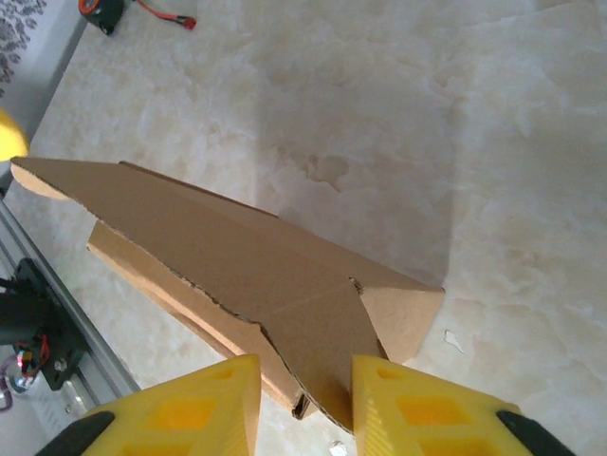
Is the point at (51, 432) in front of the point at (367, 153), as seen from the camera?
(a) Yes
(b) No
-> b
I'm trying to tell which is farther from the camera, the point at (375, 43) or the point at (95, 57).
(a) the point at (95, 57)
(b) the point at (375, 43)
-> a
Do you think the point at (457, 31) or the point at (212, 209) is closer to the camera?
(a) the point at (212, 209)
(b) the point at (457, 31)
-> a
